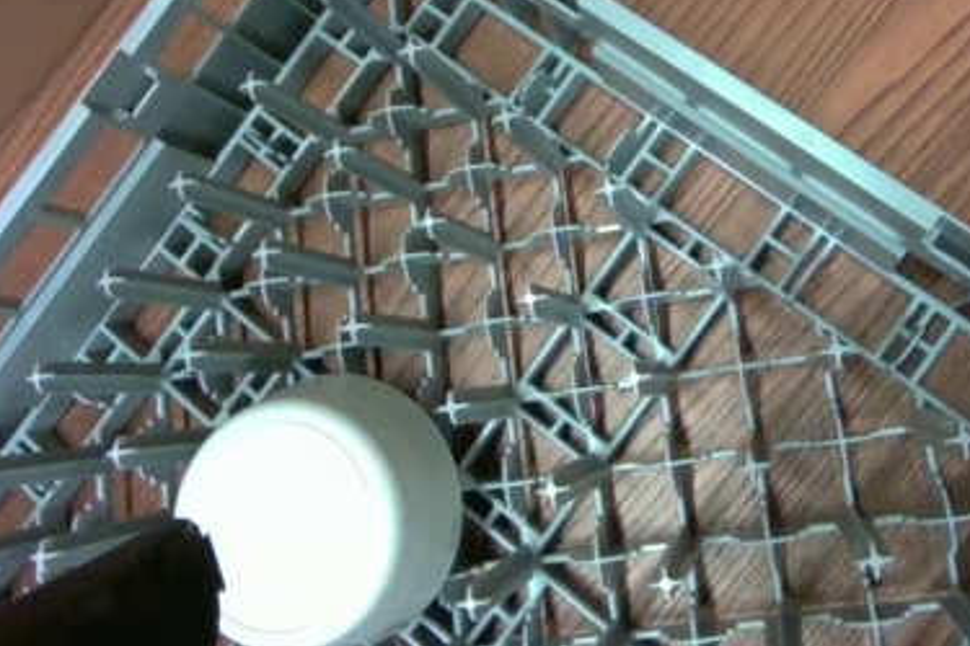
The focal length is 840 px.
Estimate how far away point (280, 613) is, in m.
0.32
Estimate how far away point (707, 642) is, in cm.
37.1
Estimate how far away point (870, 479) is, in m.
0.37
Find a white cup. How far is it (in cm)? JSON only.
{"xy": [319, 492], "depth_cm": 32.5}
